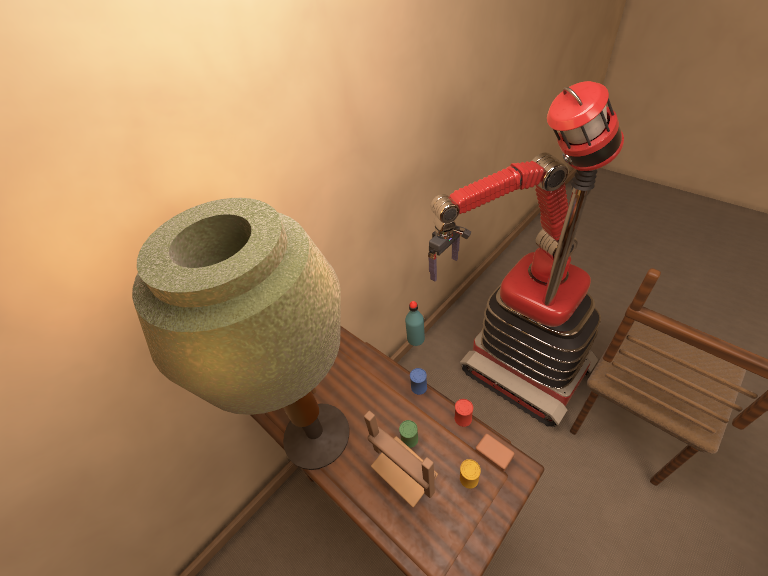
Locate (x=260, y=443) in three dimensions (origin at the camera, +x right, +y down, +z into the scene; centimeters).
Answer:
(-58.6, 73.8, 191.2)

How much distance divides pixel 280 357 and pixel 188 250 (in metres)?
0.304

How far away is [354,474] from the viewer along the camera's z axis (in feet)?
4.417

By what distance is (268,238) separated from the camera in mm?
769

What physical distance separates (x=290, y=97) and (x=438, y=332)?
1.843 metres

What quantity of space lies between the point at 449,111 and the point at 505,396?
157.8cm

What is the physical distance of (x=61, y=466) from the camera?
3.919 feet

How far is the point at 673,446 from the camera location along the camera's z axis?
6.794ft

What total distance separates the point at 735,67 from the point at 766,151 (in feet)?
2.167

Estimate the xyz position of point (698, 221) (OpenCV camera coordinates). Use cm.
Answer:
(248.7, -52.6, 318.5)

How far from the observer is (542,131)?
2.847 m

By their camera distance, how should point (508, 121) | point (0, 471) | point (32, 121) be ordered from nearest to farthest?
point (32, 121)
point (0, 471)
point (508, 121)

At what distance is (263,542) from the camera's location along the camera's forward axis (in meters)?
1.966

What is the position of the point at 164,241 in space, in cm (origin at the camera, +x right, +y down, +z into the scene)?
(-43.4, -9.2, 79.7)

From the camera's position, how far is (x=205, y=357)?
2.416ft

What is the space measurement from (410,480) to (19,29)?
143.8 centimetres

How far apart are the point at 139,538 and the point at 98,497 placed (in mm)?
364

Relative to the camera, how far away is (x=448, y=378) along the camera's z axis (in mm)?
2470

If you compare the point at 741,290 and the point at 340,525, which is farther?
the point at 741,290

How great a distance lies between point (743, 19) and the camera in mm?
2626

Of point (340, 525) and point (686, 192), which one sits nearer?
point (340, 525)

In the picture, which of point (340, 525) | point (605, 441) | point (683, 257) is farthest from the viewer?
point (683, 257)

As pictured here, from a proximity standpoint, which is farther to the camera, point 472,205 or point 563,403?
point 563,403
